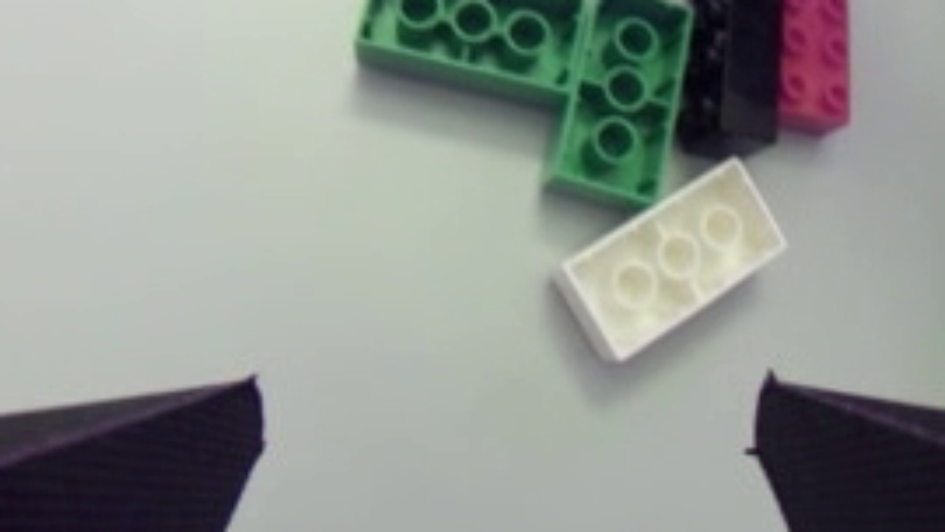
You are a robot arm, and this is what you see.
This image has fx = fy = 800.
Prompt: Can you tell how far the black brick at 733,47 is from the camera?
A. 470 millimetres
B. 979 millimetres
C. 226 millimetres
D. 108 millimetres
Response: C

Prompt: What distance separates the red brick at 810,29 from the camera?
A. 137 millimetres
B. 437 millimetres
C. 245 millimetres
Response: C

Prompt: How wide do my fingers need to spread to hold the short white brick at 670,257?
A. 61 millimetres
B. 33 millimetres
C. 18 millimetres
Response: B

